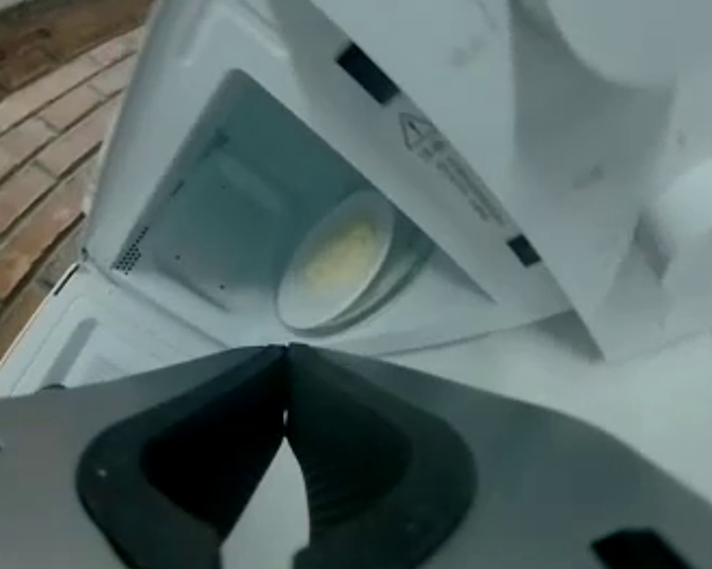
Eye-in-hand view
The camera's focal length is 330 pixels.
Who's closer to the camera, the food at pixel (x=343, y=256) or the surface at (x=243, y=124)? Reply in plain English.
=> Of the food at pixel (x=343, y=256) and the surface at (x=243, y=124), the shallower in depth is the food at pixel (x=343, y=256).
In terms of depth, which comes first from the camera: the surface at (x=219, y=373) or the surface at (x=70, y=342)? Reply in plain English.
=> Between the surface at (x=219, y=373) and the surface at (x=70, y=342), the one that comes first in depth is the surface at (x=219, y=373).
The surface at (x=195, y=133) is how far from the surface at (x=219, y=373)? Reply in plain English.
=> The real-world distance between the surface at (x=219, y=373) and the surface at (x=195, y=133) is approximately 10.4 centimetres.
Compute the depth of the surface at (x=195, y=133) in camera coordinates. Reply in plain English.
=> Seen from the camera, the surface at (x=195, y=133) lies at a depth of 12.3 centimetres.
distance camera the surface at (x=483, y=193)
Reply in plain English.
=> From the lens, the surface at (x=483, y=193) is about 12.4 centimetres away.
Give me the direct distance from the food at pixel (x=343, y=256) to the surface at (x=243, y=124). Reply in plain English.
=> The distance from the food at pixel (x=343, y=256) to the surface at (x=243, y=124) is 26.0 centimetres.
